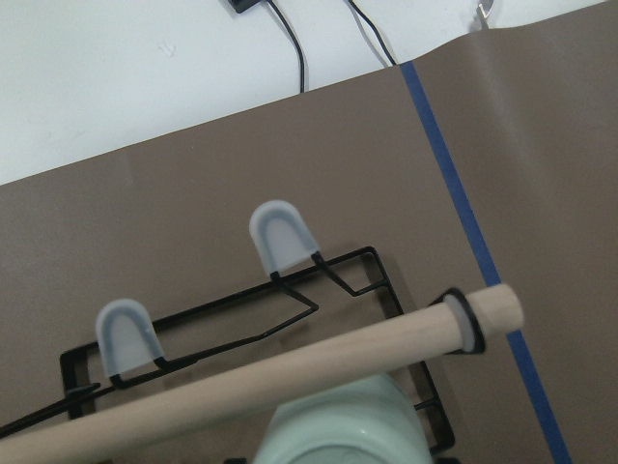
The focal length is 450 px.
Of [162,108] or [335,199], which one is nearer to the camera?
[335,199]

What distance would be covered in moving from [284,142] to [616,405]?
0.979 ft

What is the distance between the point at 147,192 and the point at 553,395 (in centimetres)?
33.2

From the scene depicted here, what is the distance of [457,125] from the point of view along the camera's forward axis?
35.6cm

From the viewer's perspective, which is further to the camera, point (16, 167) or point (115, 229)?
point (16, 167)

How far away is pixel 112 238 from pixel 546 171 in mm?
339

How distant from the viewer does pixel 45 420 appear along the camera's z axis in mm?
320

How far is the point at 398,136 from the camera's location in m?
0.357

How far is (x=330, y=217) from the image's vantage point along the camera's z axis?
1.129 ft

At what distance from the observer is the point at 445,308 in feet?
0.505

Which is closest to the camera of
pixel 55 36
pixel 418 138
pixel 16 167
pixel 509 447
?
pixel 509 447

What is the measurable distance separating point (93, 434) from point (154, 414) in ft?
0.071

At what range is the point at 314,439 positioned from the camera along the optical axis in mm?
179

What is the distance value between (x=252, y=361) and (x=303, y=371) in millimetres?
184

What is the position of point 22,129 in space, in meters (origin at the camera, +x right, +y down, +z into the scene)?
(-0.296, -0.108, 0.462)

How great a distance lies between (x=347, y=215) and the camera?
34.4 cm

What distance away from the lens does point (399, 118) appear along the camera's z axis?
362mm

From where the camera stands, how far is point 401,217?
1.113 ft

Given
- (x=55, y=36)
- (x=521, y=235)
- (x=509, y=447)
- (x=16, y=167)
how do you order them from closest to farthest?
1. (x=509, y=447)
2. (x=521, y=235)
3. (x=16, y=167)
4. (x=55, y=36)

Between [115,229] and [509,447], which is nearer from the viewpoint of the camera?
[509,447]

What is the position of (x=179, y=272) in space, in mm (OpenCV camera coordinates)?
(-99, 29, 343)

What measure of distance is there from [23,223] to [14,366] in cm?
11.3

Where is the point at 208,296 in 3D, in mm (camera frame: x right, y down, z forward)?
(-76, 47, 336)
